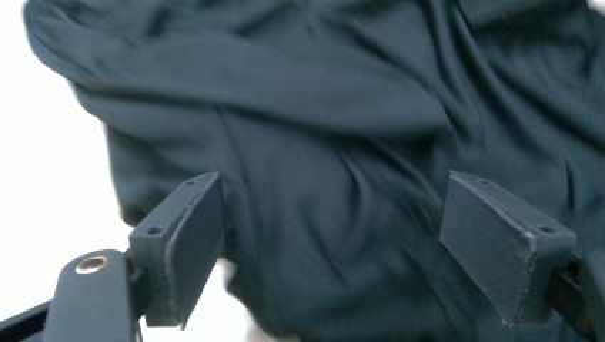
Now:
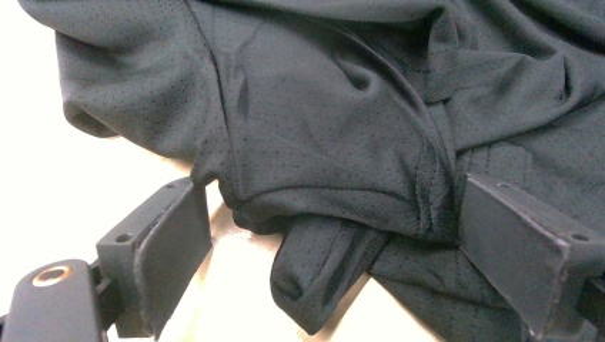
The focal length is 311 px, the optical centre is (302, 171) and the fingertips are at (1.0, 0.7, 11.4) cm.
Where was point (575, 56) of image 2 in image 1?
[578, 161]
